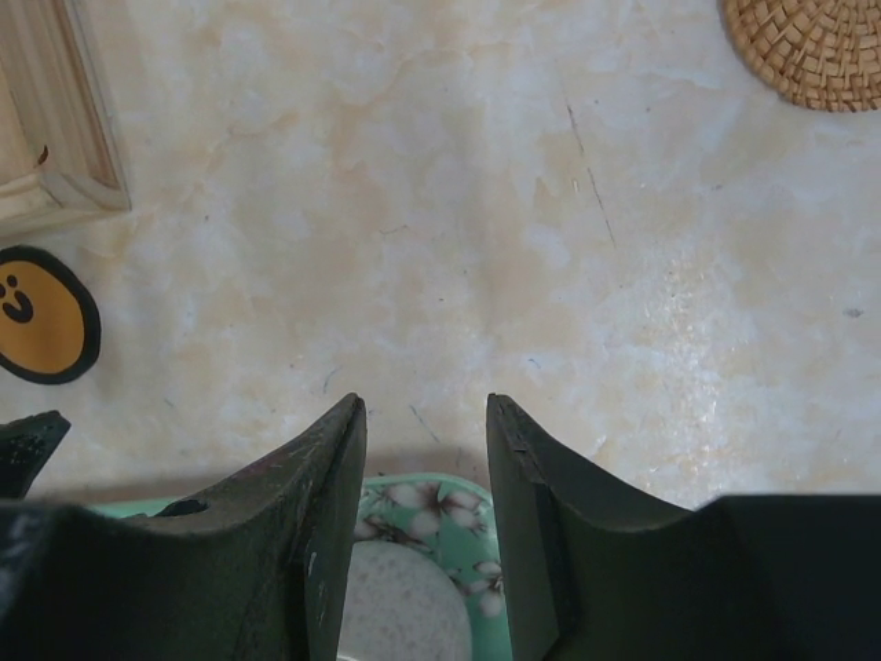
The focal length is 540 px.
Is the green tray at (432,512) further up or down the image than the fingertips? down
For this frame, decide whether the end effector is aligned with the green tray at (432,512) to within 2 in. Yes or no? no
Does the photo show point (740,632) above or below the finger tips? below
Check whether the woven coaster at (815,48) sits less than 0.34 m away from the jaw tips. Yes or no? yes
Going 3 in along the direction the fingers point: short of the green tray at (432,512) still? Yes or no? no
